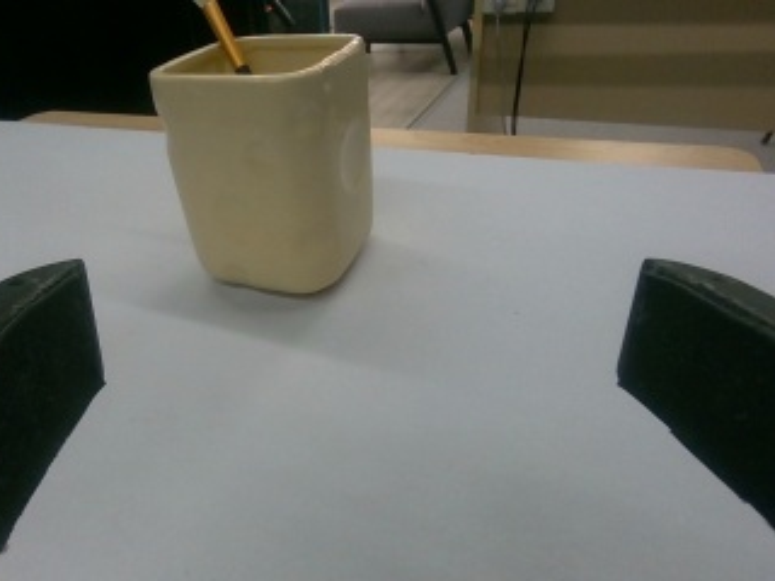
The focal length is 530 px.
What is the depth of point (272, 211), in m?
0.24
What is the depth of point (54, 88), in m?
1.29
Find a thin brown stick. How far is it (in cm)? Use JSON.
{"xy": [221, 37], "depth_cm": 27.0}
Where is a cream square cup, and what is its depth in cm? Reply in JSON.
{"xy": [277, 158], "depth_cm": 22.5}
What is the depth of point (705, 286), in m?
0.07
